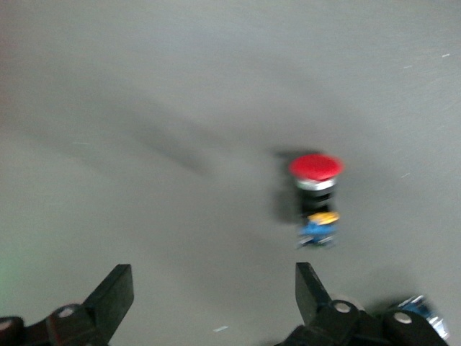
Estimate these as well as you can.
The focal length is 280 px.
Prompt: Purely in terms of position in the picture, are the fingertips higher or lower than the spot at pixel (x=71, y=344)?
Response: higher

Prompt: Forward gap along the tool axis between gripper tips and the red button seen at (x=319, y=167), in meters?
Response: 0.061 m

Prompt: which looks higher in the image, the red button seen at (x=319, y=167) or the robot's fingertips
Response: the red button seen at (x=319, y=167)

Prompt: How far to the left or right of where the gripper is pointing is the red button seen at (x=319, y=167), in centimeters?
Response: right: 7.8 cm

